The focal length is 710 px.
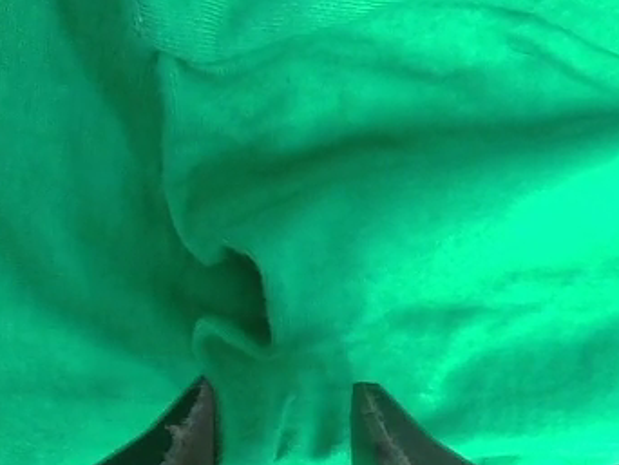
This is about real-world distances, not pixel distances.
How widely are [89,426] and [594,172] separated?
125 millimetres

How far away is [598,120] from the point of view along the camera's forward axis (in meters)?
0.17

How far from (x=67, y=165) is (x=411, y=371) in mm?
87

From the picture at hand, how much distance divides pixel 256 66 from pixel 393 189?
0.122ft

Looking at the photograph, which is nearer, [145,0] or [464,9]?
[145,0]

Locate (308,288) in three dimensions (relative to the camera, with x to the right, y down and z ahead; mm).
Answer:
(0, 11, 143)

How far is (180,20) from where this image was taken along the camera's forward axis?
4.24 inches

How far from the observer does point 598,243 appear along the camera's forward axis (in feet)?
0.58

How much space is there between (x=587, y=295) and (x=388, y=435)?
97mm

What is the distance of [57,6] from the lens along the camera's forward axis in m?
0.12

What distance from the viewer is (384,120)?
149 mm

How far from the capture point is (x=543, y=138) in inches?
6.31

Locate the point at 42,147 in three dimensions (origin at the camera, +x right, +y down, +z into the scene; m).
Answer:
(-0.047, -0.015, 0.126)

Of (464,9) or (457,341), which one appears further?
(457,341)

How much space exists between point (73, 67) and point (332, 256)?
0.06m

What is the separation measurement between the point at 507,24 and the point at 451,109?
2.0cm

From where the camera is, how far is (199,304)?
14.8cm

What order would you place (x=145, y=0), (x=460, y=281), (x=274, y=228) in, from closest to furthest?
(x=145, y=0)
(x=274, y=228)
(x=460, y=281)

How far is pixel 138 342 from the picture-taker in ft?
0.48

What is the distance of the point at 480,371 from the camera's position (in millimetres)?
169

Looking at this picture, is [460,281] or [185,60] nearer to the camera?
[185,60]

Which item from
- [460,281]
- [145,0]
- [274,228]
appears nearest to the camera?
[145,0]

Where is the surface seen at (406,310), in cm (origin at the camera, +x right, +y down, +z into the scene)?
(2.1, 1.7, 15.7)
